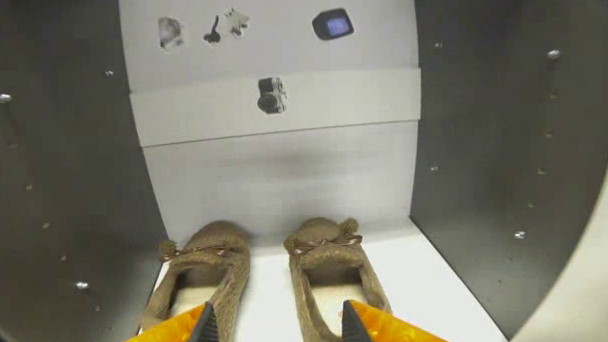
Of the spot at pixel (x=49, y=137) and the spot at pixel (x=238, y=105), which is a longer way from the camera? Reply in plain English.
The farther one is the spot at pixel (x=238, y=105).

What's the depth of the white shelf at (x=427, y=289) in this frame? Reply in plain English.
That's 303 mm.

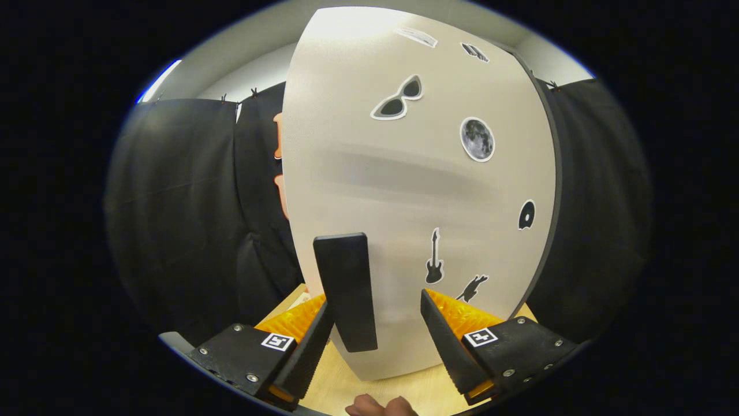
Of the spot at pixel (x=301, y=320) and the spot at pixel (x=491, y=333), which is a longer way from the camera? Reply in plain English.
The farther one is the spot at pixel (x=301, y=320).

What's the depth of the spot at pixel (x=215, y=195) in this frame? Reply in plain English.
That's 686 mm.

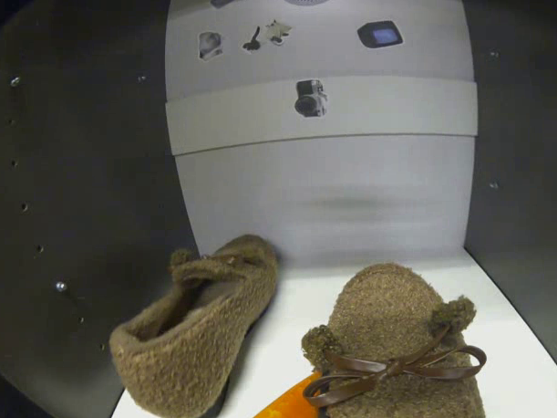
Of the back panel at (x=325, y=91) and the white floor at (x=526, y=383), which is a longer way from the camera? Reply in plain English.
The farther one is the back panel.

What's the depth of the spot at pixel (x=332, y=237) in this frame? Reply in plain English.
That's 331 mm.

